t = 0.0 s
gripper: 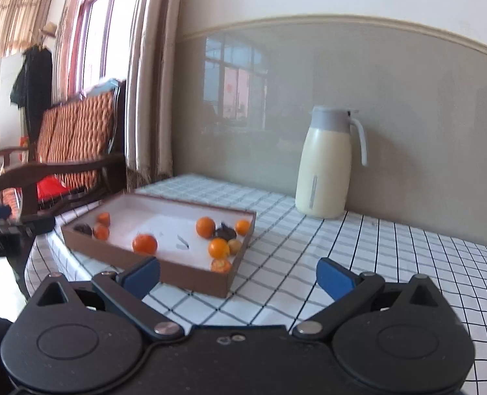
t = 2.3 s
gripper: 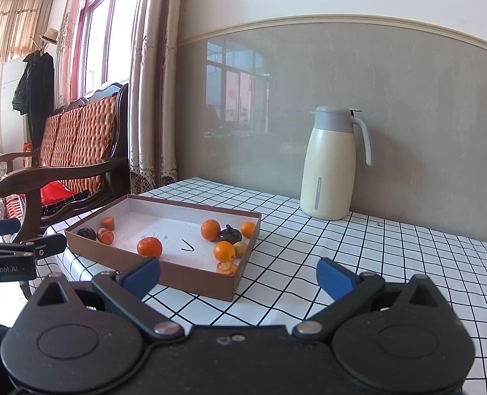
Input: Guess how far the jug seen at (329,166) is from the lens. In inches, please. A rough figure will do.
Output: 21 inches
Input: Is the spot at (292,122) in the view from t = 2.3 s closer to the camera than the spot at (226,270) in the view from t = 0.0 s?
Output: nope
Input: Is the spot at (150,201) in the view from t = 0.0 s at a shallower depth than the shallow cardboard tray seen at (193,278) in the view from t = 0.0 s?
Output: nope
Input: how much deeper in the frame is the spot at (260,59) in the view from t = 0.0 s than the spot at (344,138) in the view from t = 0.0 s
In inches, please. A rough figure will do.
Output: 6 inches
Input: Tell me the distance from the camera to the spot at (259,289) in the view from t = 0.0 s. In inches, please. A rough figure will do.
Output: 13 inches
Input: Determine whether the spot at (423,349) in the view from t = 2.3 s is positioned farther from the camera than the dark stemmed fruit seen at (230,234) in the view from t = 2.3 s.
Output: nope
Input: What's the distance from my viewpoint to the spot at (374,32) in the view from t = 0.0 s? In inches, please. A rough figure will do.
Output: 19 inches
